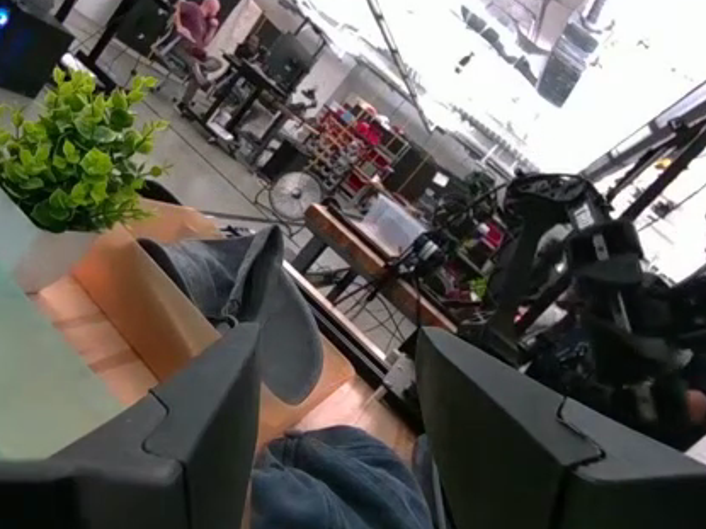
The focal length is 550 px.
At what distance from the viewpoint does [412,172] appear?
4.838m

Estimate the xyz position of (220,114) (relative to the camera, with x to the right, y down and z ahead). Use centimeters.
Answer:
(-118.9, -133.5, 480.4)

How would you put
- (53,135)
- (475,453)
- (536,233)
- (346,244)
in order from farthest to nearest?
(346,244) > (536,233) > (53,135) > (475,453)

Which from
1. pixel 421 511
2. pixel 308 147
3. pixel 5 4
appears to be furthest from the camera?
pixel 308 147

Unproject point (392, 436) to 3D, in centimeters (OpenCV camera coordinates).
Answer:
(4.5, 20.6, 67.1)

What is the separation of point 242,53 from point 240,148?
851mm

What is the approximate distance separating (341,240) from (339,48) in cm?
332.6

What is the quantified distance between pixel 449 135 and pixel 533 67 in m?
0.861

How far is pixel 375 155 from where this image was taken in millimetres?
4837

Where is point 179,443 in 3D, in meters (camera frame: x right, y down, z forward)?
(-0.019, 0.020, 0.060)

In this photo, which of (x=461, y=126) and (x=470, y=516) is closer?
(x=470, y=516)

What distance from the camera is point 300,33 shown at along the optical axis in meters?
4.891

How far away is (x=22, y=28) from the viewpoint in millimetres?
3142

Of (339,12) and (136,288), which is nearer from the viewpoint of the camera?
(136,288)

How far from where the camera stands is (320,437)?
0.443 metres

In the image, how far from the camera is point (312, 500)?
1.206 feet

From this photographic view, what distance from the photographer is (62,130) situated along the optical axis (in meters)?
0.345

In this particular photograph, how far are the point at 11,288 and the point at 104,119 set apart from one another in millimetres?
130

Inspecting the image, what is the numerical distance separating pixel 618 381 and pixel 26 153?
0.505 m

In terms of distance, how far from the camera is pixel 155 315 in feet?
1.421

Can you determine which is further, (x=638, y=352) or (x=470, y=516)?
(x=638, y=352)

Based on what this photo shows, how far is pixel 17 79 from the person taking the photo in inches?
130.56

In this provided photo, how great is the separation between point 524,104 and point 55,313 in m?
4.988
